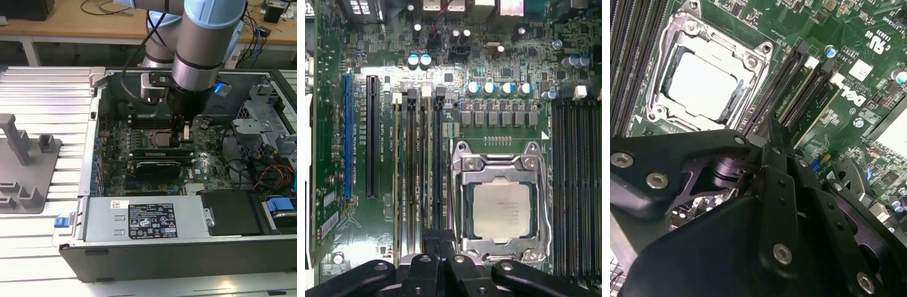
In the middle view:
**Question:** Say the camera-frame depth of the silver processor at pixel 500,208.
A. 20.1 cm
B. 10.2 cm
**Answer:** A. 20.1 cm

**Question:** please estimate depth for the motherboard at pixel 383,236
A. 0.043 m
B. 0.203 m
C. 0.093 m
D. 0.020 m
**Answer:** B. 0.203 m

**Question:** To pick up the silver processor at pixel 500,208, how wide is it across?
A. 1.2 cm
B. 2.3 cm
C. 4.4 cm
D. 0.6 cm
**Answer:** C. 4.4 cm

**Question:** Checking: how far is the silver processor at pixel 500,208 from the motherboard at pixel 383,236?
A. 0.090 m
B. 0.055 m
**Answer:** A. 0.090 m

